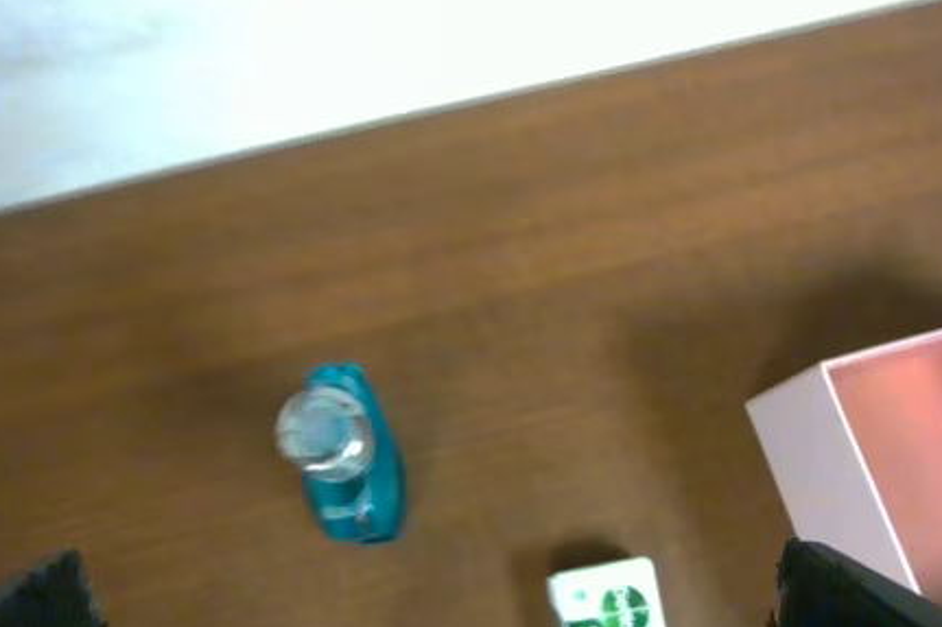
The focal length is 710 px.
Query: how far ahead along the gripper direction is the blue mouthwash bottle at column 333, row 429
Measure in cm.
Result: 14.8 centimeters.
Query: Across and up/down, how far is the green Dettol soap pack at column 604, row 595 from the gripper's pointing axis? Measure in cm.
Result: Right: 8.5 centimeters; down: 21.8 centimeters.
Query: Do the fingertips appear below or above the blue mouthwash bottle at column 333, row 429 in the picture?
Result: Below.
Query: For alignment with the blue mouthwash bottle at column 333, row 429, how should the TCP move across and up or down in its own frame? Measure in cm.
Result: Left: 4.0 centimeters; down: 7.4 centimeters.
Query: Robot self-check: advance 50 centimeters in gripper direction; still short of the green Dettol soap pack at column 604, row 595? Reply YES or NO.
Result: NO.
